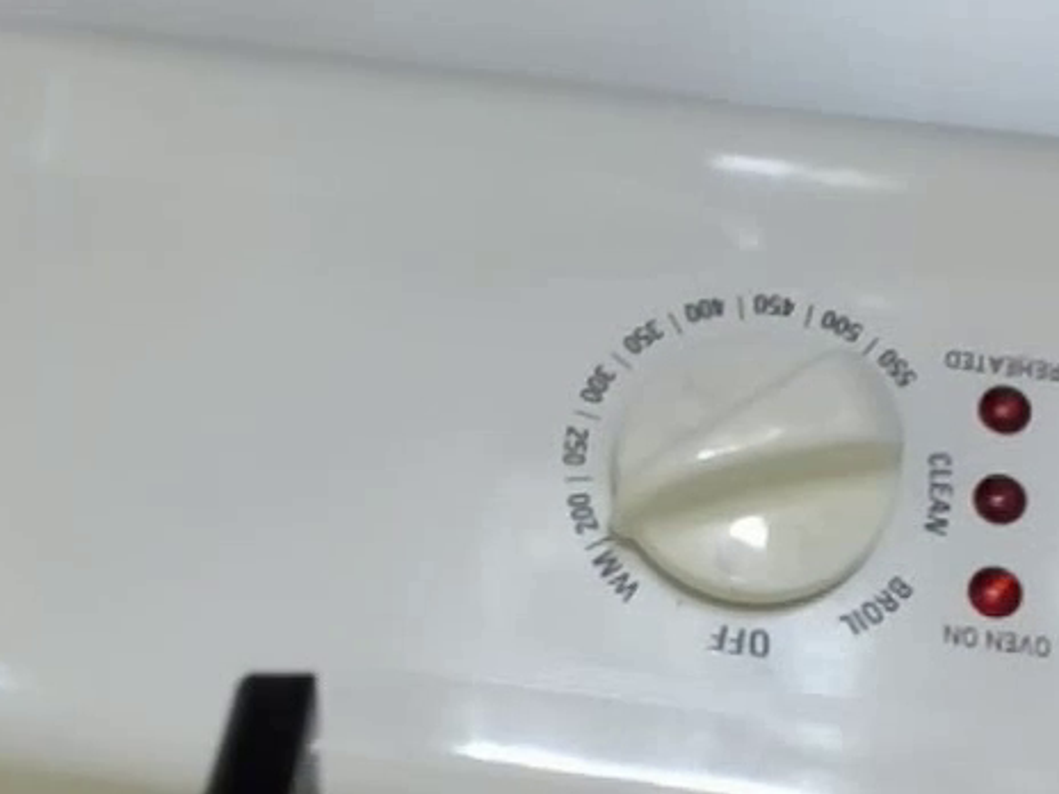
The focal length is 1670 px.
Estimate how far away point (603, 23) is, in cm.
45.0
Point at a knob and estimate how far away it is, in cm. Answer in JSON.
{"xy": [758, 455], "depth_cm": 30.4}
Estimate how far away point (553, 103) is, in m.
0.338
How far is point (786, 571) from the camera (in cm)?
30.0
